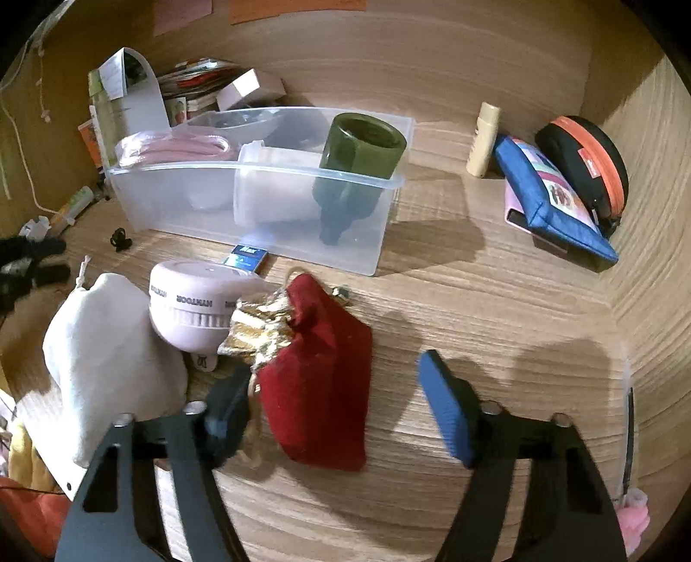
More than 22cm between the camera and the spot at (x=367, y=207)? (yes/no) No
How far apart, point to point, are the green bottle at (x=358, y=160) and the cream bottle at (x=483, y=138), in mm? 242mm
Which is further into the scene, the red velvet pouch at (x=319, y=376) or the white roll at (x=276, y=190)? The white roll
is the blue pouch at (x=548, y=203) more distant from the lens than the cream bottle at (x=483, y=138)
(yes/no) No
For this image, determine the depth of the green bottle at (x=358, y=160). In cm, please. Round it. 12cm
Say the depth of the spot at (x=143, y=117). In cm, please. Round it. 24cm
